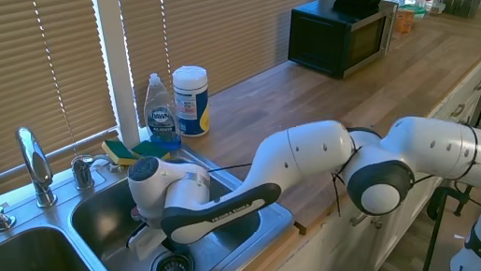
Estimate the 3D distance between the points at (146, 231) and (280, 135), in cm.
40.3
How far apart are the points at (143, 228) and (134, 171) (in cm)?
17.3
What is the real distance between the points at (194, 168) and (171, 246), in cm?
30.4
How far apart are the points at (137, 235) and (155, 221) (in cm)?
5.7
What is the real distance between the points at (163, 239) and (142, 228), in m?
0.10
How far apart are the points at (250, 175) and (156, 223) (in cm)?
28.6
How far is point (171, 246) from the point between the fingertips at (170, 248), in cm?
2.7
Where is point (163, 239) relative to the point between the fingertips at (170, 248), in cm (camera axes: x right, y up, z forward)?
-0.8, 4.5, -6.5
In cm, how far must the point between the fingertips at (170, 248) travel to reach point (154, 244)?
11.7
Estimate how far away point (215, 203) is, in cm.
74.8
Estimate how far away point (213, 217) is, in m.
0.74
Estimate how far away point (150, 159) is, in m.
0.82
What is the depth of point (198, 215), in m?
0.74
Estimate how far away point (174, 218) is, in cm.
74.9
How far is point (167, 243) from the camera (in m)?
1.00
